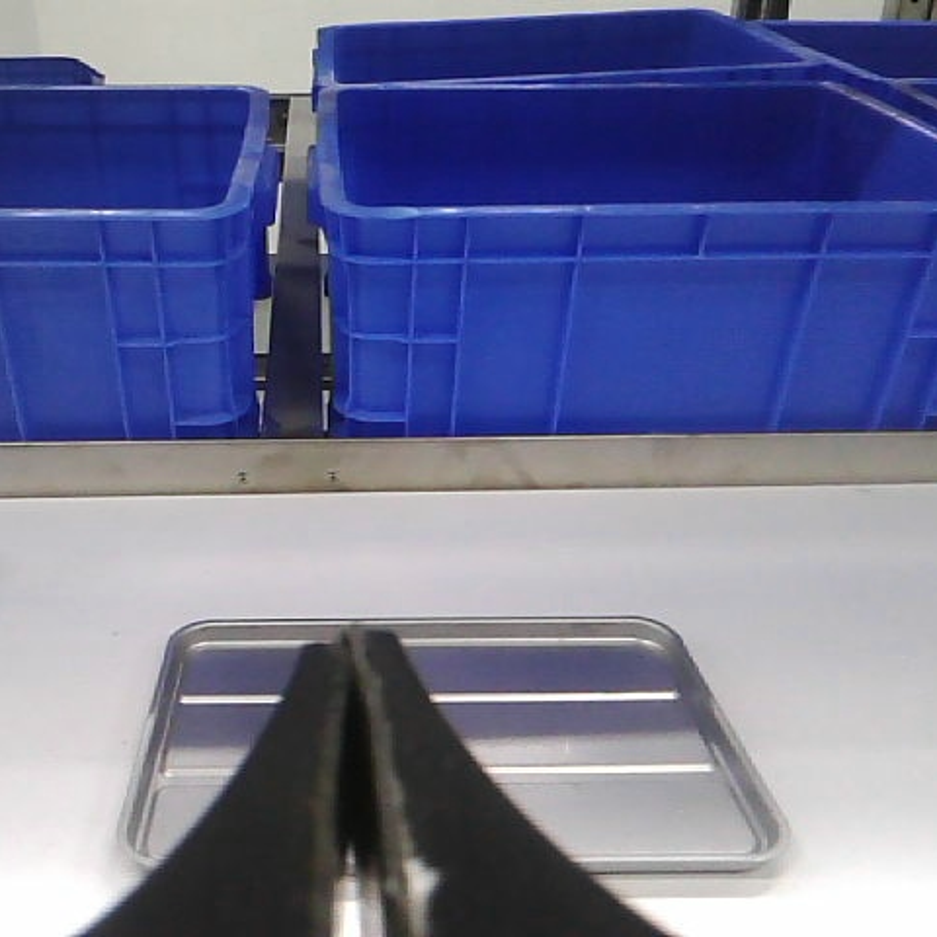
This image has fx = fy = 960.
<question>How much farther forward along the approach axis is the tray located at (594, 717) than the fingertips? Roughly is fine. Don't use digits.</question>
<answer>ten inches</answer>
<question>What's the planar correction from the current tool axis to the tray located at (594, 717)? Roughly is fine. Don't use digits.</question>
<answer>right by four inches, down by seven inches</answer>
